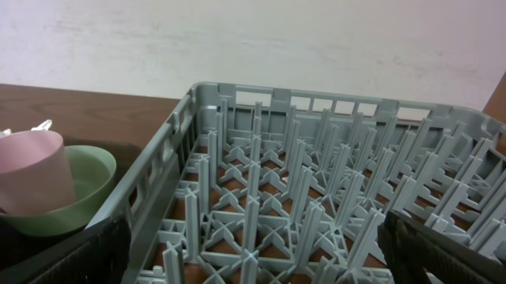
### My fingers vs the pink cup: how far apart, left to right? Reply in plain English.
Centering the tool tip on the pink cup calls for a sideways translation of 0.204 meters left.

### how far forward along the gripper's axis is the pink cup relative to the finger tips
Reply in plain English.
Ignoring sideways offset, the pink cup is ahead of the fingertips along the tool axis by 0.126 meters.

